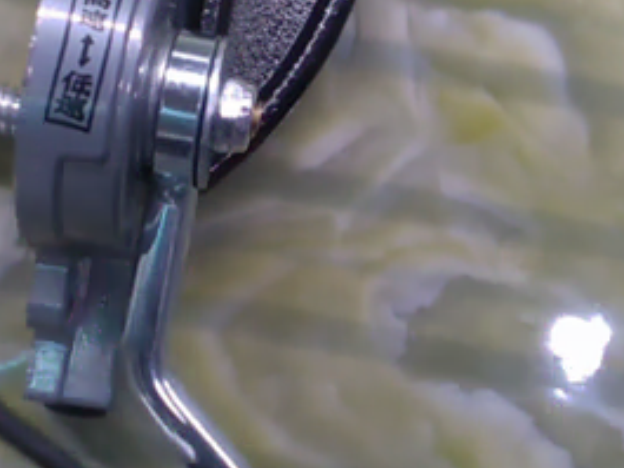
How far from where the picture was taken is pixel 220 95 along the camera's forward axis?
0.750ft

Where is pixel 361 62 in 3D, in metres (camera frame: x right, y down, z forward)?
(0.014, -0.049, 0.300)

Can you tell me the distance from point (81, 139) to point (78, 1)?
0.028 m

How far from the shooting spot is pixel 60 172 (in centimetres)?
20.8

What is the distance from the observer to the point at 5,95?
273 mm

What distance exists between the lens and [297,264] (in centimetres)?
29.6

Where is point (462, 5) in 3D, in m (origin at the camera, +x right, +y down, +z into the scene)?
(0.043, -0.065, 0.303)

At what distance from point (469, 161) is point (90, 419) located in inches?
5.01

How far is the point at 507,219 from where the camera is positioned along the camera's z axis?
302mm

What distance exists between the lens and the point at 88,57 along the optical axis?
0.669 feet

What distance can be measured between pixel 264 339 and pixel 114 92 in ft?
0.359

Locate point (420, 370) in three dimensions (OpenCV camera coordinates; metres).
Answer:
(0.030, 0.038, 0.298)

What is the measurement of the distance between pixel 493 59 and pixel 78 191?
0.459ft

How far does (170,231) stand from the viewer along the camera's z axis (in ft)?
0.793

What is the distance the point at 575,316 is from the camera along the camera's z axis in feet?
0.995

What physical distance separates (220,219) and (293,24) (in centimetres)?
5.7

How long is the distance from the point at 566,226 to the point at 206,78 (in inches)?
4.97

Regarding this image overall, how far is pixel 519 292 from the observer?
302 millimetres
